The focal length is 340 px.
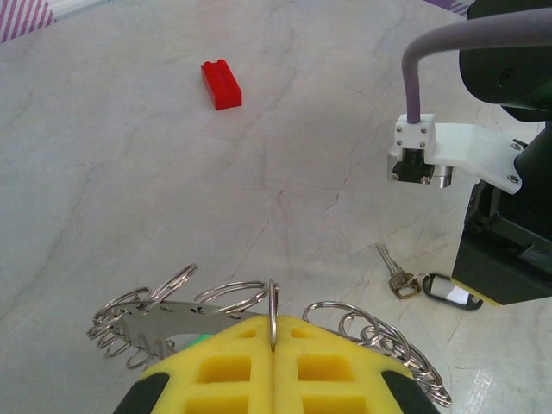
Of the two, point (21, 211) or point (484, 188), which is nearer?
point (484, 188)

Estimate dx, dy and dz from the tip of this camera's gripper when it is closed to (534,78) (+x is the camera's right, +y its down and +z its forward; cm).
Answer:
(9.0, -8.0, 2.3)

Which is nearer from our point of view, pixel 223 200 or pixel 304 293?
pixel 304 293

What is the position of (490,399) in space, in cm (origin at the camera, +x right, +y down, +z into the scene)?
(15.4, 13.5, 23.5)

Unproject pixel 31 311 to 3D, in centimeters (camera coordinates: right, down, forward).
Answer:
(-18.1, 7.8, 25.3)

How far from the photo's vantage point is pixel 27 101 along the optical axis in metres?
0.380

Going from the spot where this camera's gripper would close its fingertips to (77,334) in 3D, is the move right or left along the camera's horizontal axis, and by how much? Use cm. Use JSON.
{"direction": "left", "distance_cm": 14.3}

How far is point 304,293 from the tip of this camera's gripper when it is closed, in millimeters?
184

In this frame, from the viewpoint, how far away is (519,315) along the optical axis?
27.1 centimetres

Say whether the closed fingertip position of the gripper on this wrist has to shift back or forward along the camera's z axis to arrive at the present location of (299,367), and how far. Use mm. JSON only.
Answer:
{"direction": "back", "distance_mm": 24}

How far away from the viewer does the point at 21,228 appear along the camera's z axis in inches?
11.47

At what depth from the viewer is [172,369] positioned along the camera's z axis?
0.065 meters

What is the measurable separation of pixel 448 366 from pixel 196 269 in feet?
0.668

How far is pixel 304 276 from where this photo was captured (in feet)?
0.921

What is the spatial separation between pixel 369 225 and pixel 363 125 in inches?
5.29

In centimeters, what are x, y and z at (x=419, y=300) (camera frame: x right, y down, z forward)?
(12.1, 7.5, 27.4)

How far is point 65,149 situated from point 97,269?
0.147 metres

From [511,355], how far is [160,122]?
38.6cm

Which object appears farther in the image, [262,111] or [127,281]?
[262,111]

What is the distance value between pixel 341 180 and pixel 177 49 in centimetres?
29.1

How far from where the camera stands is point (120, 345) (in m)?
0.243

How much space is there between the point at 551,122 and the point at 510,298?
0.112 m

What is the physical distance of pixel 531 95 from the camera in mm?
118

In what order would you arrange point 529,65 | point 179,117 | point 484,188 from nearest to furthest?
point 529,65, point 484,188, point 179,117

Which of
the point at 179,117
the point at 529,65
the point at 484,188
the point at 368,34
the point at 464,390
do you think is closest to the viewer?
the point at 529,65

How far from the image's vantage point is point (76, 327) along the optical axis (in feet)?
0.815

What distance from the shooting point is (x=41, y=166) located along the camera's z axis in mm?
330
